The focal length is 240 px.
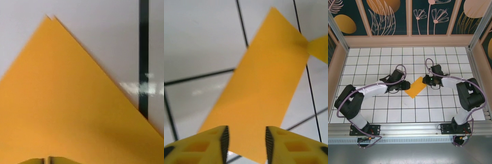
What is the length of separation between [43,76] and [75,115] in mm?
27

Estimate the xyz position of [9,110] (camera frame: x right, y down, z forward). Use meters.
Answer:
(-0.043, 0.017, 0.137)

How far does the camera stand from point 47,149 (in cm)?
12.8

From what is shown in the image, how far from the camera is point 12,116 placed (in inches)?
5.37

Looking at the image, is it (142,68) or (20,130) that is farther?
(20,130)

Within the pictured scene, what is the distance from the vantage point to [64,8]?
0.118 meters

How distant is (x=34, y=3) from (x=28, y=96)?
0.051 m

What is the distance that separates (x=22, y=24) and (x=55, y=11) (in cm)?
2.2

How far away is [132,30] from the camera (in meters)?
0.106

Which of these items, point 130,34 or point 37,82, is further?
point 37,82

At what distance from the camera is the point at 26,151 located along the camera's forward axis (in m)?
0.134

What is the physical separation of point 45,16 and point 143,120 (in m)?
0.069

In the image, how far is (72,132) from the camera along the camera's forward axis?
121mm

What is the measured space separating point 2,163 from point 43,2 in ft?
0.325

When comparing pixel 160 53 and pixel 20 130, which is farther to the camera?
pixel 20 130

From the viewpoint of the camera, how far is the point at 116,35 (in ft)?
0.358

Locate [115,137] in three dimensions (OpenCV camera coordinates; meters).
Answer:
(0.015, 0.026, 0.112)

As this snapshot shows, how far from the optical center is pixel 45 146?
0.420 feet

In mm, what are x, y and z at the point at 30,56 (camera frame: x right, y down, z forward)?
(-28, -14, 128)

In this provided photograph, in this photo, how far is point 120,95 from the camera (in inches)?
4.33
